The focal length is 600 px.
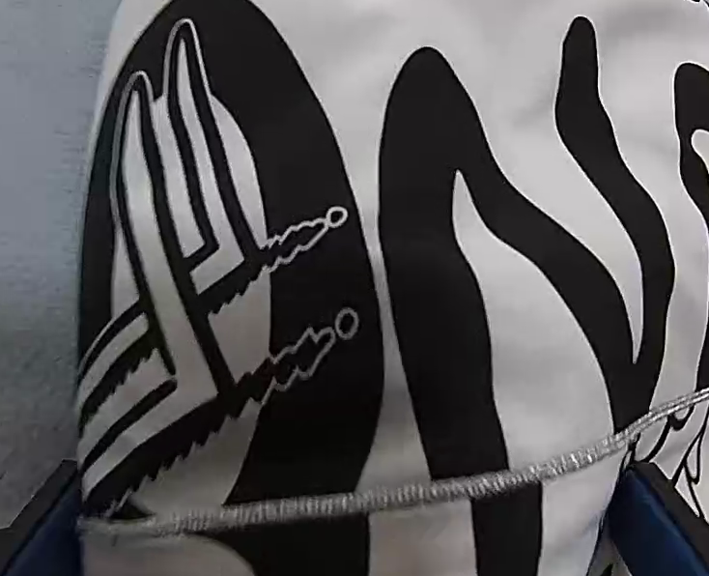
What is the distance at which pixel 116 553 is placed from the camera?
3.13 inches

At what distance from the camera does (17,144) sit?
0.118 m

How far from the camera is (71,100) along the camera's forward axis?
12.5 cm

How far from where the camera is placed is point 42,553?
0.252ft

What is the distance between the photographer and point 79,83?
0.413ft

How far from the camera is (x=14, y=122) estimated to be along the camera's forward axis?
0.387ft

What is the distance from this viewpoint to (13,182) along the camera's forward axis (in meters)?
0.116

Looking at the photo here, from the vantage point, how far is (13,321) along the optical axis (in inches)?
4.33

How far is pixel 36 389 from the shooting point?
0.356 feet
